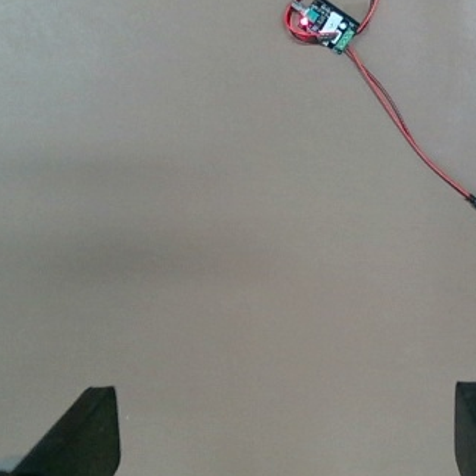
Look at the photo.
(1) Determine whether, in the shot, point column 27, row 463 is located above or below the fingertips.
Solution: below
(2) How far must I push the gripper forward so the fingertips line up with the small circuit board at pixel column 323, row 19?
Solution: 38.9 centimeters
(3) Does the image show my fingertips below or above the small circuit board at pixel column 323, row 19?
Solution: below
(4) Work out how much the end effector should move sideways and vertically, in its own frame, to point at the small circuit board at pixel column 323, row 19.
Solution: 0.7 centimeters to the right, 18.1 centimeters up
